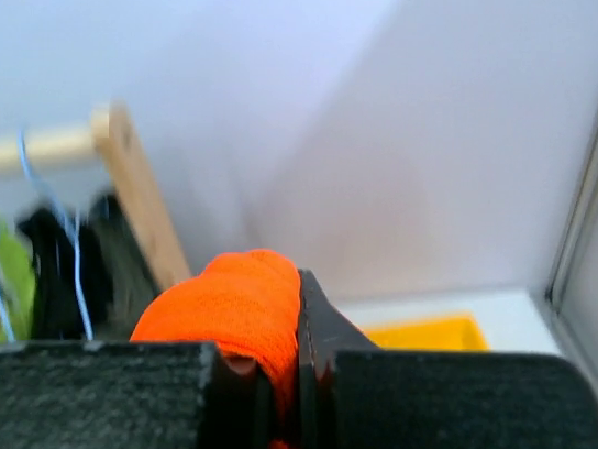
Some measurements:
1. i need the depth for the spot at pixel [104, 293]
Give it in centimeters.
51.6
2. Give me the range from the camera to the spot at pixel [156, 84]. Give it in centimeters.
62.4
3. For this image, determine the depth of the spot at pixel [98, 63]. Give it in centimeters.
59.5
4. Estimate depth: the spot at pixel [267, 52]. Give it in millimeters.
602
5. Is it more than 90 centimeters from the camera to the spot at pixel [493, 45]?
no
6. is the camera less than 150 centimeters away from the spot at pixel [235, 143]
yes
